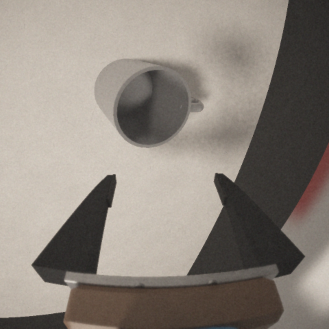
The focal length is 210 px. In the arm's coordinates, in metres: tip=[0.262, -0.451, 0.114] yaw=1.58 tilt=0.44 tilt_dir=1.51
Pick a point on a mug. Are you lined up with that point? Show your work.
Mug: pixel (145, 101)
Spot straight below the gripper: (123, 128)
Error right in the picture ~ 0.027 m
Error up in the picture ~ 0.032 m
Picture right, in the arm's axes = (cos(yaw), sin(yaw)) = (cos(1.58), sin(1.58)) = (-0.009, 1.000)
Picture up, in the arm's axes = (-sin(yaw), cos(yaw)) = (-1.000, -0.009)
Move = error right * picture right + error up * picture up = 0.027 * (-0.009, 1.000) + 0.032 * (-1.000, -0.009) = (-0.032, 0.027) m
New position = tip + move = (0.262, -0.451) + (-0.032, 0.027) = (0.230, -0.424) m
Distance to move = sqrt((-0.032)**2 + 0.027**2) = 0.042 m
Lined up (within 0.02 m)? 0.042 >= 0.02, so no
